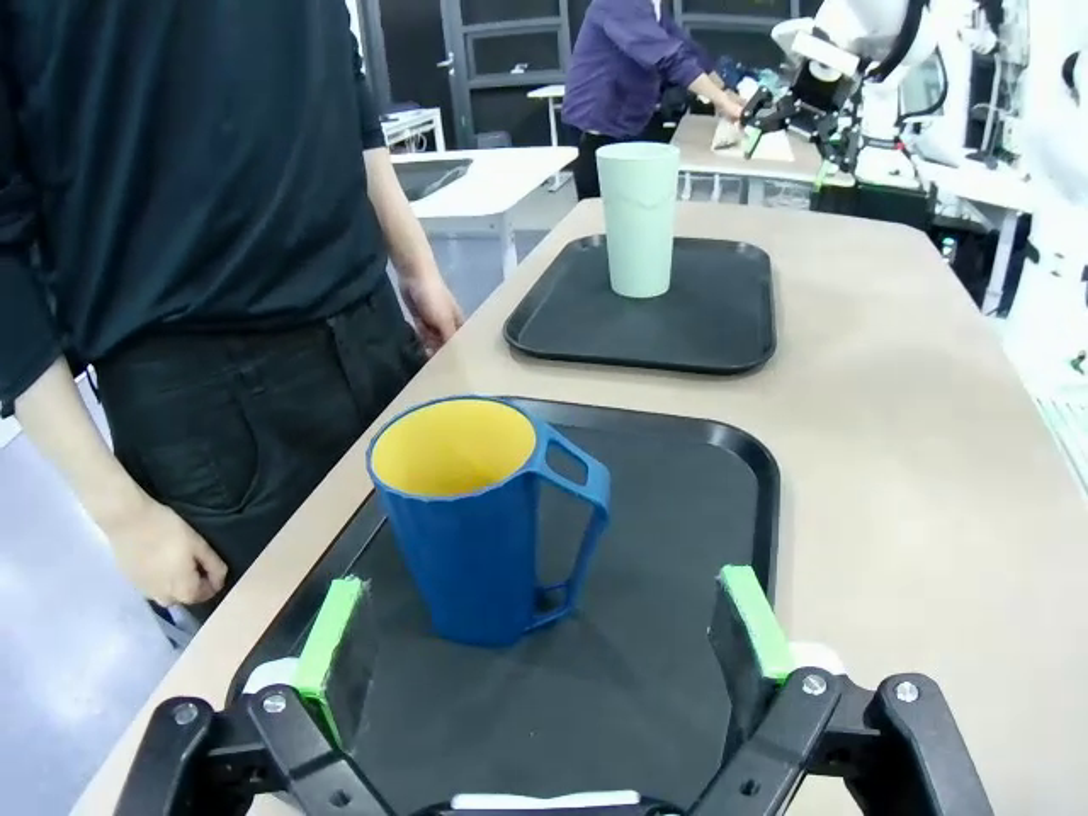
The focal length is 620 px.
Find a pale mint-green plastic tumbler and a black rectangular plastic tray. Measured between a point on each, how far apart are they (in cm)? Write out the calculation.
Pale mint-green plastic tumbler: pixel (640, 170), depth: about 57.0 cm
Black rectangular plastic tray: pixel (711, 323), depth: about 59.9 cm
Difference in the image plane: about 16.7 cm
Depth difference = 59.9 - 57.0 = 2.9 cm
Distance = sqrt(difference in the image plane^2 + depth difference^2) = sqrt(16.7^2 + 2.9^2) = 16.9 cm
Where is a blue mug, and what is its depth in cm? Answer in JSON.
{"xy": [459, 468], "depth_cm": 30.0}
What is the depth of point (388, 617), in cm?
33.0
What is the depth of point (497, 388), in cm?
53.0
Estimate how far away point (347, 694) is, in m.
0.107
